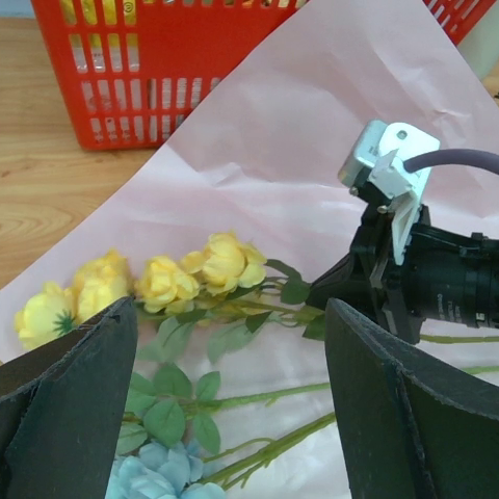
Work out how far the gripper fingertips are from the light blue bloom located at x=150, y=475.
Options: 55 centimeters | 18 centimeters | 32 centimeters | 11 centimeters
18 centimeters

